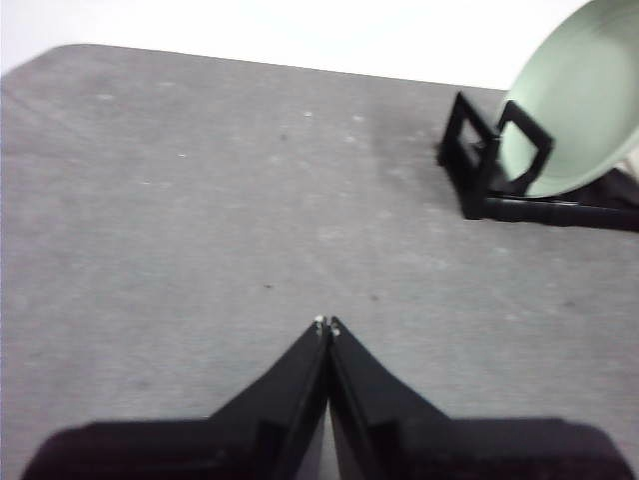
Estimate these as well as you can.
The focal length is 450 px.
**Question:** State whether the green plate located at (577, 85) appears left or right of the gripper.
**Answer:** Right.

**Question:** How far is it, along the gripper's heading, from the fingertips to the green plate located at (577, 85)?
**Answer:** 14.0 inches.

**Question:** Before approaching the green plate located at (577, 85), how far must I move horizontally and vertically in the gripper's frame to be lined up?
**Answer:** Right by 9.6 inches, up by 2.3 inches.

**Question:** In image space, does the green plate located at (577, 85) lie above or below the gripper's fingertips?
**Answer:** Above.

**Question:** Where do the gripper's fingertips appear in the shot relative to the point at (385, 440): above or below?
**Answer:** Above.

